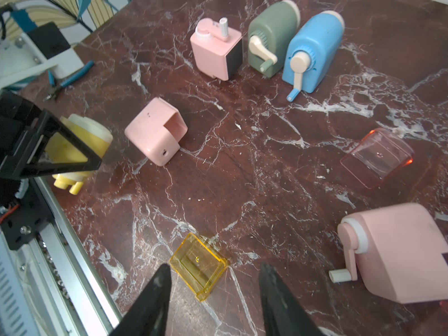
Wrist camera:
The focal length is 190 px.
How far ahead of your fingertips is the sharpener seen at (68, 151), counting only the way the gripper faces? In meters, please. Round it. The sharpener seen at (68, 151) is 0.15 meters ahead.
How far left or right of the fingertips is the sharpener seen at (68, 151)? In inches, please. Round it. 7 inches to the left, more or less.
